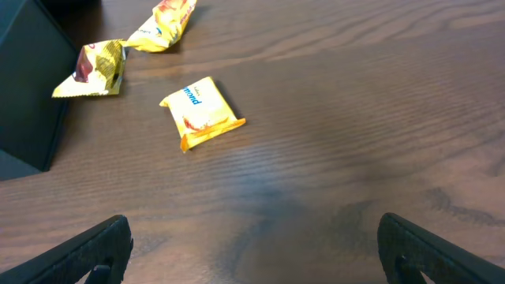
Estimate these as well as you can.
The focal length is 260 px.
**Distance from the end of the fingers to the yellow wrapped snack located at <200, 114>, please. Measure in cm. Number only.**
15.2

